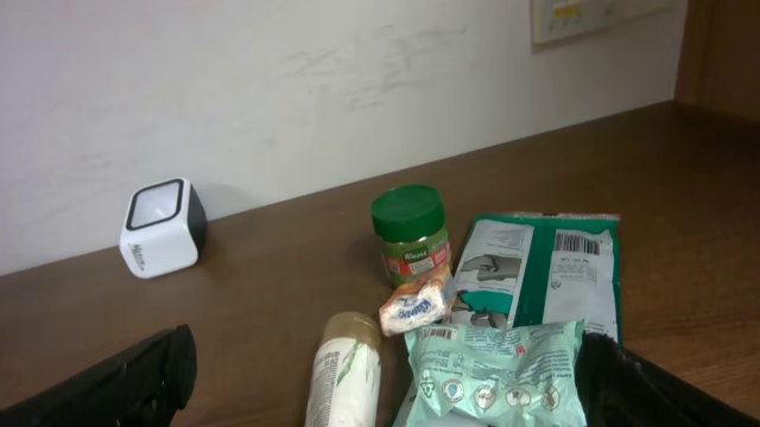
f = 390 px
The straight-line distance between the gripper tips and the pale green pouch is 17.3 cm.
Looking at the green packet and the small sachet, the one closer to the robot's fingers is the small sachet.
The TCP must translate sideways to align with the green-lidded jar, by 2.9 cm right.
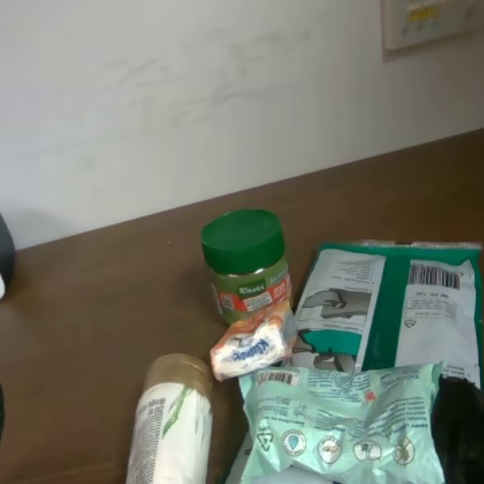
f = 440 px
The straight-line distance between the gripper tips and the dark green packet is 28.4 cm.
The TCP must translate sideways to align with the cream tube, by 1.9 cm left.
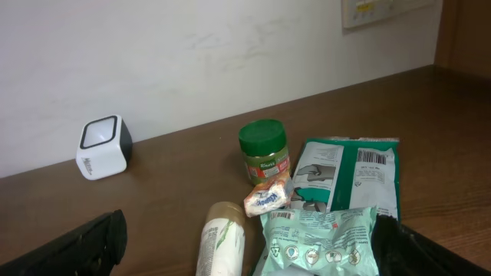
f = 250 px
The straight-line distance between the gripper tips and the tube is 17.0 cm.
The TCP must translate sideways to align with the dark green pack, by 18.3 cm right.
